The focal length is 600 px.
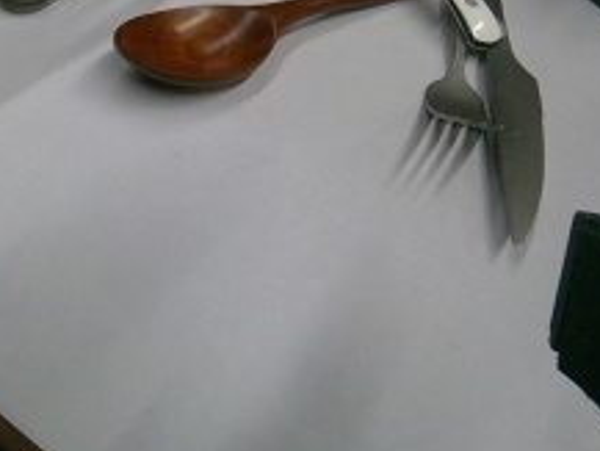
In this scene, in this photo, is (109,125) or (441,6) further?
(441,6)

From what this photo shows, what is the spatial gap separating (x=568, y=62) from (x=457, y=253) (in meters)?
0.134

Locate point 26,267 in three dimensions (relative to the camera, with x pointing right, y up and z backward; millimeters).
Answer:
(-73, -11, -153)

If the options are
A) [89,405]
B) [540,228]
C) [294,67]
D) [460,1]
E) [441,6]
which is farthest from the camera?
[441,6]

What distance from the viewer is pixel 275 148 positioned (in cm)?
20.3

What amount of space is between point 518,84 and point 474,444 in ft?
0.491

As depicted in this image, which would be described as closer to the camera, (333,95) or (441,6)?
(333,95)

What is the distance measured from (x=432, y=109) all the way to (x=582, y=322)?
0.512ft

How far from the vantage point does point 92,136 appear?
0.185 metres

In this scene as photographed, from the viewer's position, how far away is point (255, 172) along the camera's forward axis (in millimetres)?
194

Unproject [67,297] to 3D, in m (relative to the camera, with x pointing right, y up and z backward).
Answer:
(-0.061, -0.019, -0.151)

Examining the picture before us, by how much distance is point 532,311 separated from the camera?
0.618 ft

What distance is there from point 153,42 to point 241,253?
8.3 centimetres

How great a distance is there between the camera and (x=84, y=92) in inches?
7.71

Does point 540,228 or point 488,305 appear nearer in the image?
point 488,305

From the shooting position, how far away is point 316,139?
21.0 cm

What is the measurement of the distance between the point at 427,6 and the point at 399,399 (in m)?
0.191

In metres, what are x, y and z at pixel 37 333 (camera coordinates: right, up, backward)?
(-0.065, -0.027, -0.143)

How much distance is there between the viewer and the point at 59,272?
6.08 inches

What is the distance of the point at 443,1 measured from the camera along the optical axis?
11.25 inches

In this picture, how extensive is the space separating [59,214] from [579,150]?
0.625 feet

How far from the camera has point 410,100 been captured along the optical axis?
236 mm

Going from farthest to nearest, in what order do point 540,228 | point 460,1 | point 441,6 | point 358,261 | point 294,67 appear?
1. point 441,6
2. point 460,1
3. point 294,67
4. point 540,228
5. point 358,261
